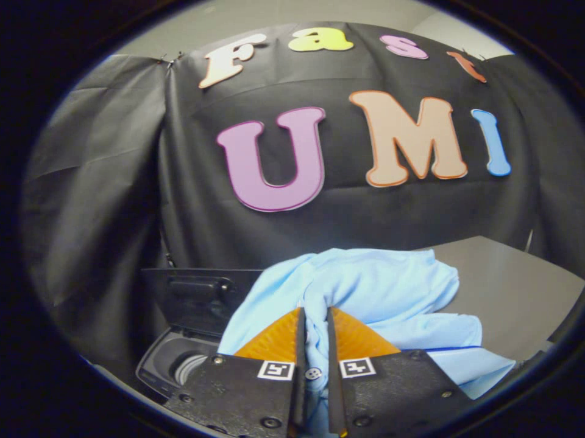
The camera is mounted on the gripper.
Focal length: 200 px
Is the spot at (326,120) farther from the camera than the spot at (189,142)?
no
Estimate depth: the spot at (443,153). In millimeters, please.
391 mm
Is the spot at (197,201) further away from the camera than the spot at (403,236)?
yes
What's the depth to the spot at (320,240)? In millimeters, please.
533 mm
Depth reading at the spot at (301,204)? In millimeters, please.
516 mm
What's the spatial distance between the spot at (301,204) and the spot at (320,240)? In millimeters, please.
122 mm
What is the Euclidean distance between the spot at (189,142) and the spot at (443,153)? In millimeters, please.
750 mm
